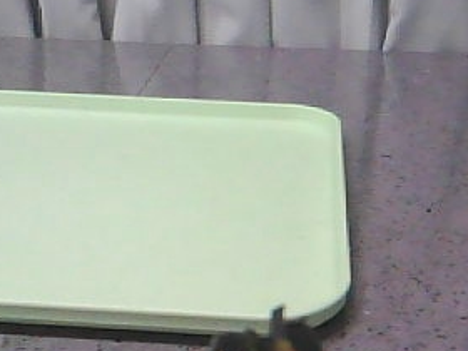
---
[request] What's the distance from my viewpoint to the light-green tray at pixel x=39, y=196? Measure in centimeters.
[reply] 42.0
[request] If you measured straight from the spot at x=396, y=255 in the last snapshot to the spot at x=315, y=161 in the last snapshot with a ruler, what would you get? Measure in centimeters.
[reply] 11.5
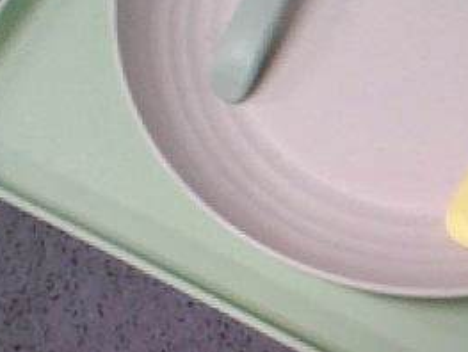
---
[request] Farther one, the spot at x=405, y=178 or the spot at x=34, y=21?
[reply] spot at x=34, y=21
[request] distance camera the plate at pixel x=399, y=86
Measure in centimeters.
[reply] 32.4
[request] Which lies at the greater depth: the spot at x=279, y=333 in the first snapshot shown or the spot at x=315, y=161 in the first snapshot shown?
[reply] spot at x=315, y=161 in the first snapshot shown
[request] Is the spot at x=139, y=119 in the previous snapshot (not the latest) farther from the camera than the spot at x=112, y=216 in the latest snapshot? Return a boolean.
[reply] true
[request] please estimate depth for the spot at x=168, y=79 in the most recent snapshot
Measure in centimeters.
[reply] 32.6
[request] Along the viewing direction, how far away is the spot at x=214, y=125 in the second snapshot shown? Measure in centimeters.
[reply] 33.0
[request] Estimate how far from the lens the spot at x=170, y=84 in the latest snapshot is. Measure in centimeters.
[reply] 32.5
